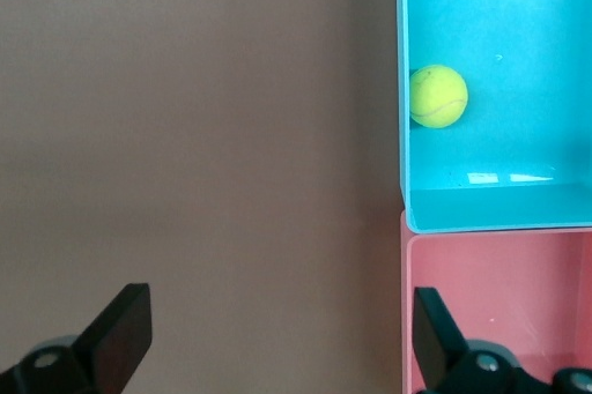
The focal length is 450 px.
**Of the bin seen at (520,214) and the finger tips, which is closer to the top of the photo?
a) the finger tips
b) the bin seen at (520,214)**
b)

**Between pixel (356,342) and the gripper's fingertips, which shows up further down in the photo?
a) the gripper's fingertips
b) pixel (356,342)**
b)

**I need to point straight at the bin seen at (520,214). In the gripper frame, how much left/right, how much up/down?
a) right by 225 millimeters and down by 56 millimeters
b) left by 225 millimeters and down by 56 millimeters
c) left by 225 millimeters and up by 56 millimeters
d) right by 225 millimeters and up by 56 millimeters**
a)

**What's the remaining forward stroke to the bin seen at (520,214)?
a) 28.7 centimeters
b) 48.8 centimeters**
a)

